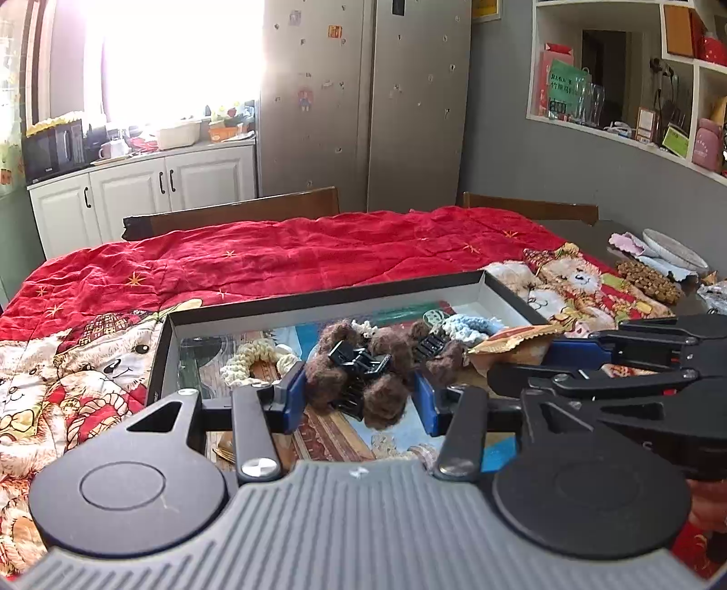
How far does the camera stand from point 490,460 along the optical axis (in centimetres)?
19.1

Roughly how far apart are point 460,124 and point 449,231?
44.06 inches

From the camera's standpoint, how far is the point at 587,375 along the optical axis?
12.6 centimetres

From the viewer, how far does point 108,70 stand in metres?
1.312

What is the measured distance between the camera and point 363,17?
1026 mm

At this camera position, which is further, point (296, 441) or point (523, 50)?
point (523, 50)

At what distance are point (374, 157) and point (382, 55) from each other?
0.451 meters

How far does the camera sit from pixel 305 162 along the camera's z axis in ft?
4.210

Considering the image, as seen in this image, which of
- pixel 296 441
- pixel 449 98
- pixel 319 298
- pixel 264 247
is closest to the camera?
pixel 296 441

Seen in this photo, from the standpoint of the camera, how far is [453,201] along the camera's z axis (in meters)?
1.568

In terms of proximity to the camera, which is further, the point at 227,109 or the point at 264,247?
the point at 227,109

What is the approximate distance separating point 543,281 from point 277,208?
1.711 feet

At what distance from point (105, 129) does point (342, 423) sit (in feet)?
6.891

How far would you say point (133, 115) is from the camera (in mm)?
1536

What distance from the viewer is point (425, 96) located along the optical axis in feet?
4.209

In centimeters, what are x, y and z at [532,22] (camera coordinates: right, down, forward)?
(69.8, -107.8, 90.7)

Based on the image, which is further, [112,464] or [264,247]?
[264,247]

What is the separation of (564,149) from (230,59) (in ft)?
6.051

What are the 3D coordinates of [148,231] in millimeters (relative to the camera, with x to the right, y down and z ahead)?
(-428, -115, 583)

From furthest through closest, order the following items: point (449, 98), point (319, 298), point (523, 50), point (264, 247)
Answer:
point (449, 98) → point (523, 50) → point (264, 247) → point (319, 298)

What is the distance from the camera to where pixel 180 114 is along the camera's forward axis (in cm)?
161.6

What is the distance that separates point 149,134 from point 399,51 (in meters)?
1.378

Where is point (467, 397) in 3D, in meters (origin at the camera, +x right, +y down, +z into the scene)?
(0.033, 0.034, 0.098)
